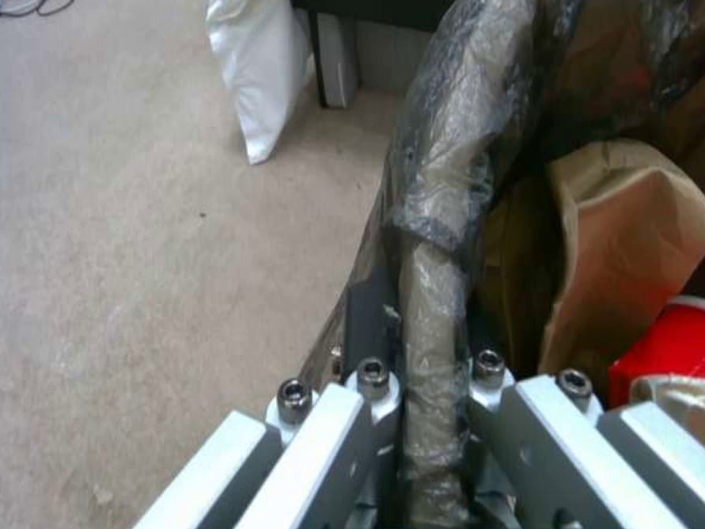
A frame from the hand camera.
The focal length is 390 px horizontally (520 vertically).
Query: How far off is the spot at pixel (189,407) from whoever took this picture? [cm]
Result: 55.9 centimetres
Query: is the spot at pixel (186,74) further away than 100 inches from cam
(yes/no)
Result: No
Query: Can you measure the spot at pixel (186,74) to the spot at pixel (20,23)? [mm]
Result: 851 millimetres
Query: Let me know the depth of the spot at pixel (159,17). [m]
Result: 1.332 metres
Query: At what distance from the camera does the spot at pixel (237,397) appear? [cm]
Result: 56.0 centimetres
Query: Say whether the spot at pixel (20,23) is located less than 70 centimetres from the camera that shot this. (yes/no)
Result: No
